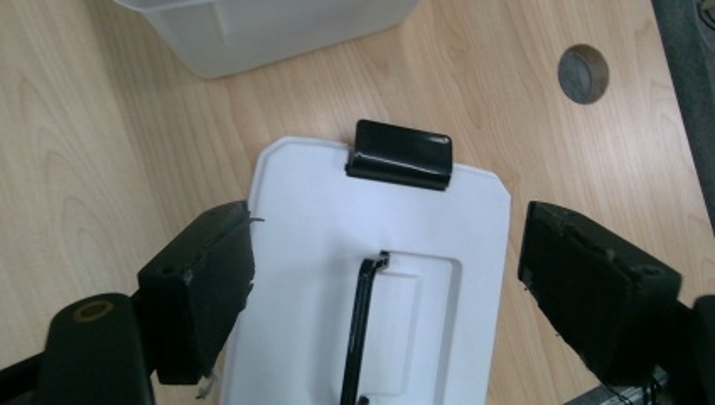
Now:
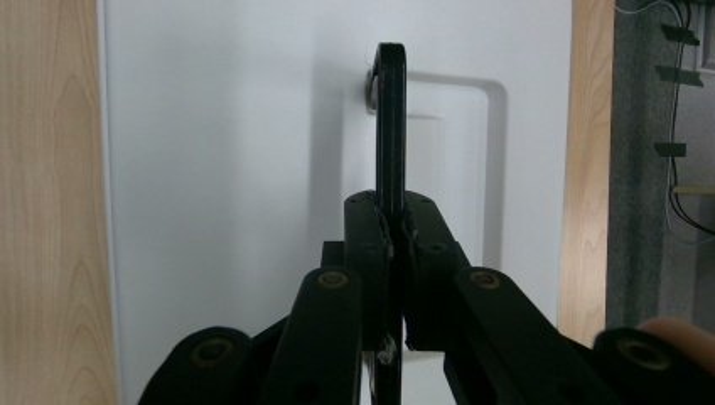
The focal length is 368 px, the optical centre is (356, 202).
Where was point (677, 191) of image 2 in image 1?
[709, 6]
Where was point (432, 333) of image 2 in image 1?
on the gripper
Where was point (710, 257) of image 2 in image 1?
out of view
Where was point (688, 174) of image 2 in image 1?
out of view
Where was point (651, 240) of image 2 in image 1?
[693, 69]
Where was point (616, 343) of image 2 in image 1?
on the gripper
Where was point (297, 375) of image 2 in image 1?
on the gripper
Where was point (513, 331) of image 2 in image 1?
on the gripper
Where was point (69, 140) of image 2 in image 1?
out of view
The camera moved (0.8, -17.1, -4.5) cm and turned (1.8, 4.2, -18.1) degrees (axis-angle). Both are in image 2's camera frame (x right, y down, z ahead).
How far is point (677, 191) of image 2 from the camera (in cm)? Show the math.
In image 1: (709, 6)
Lens distortion: small
With the camera's turn undone = (709, 6) rotated by (-1.8, -4.2, 18.1) degrees = (695, 138)
Disparity in y = 138 - 191 = -53 px
Pixels from centre = 138 - 202 = -64 px
Depth = (focal length * move down - pixels from centre * move ahead) / disparity = (368 * (-17.1) - (-64) * (-4.5)) / (-53) = (-6292.8 - 288) / (-53) = -6580.8 / (-53) = 124.2 cm
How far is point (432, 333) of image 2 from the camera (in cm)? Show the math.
In image 1: it moves with the camera, so can't triangulate
Estimated depth ~ 7.9 cm
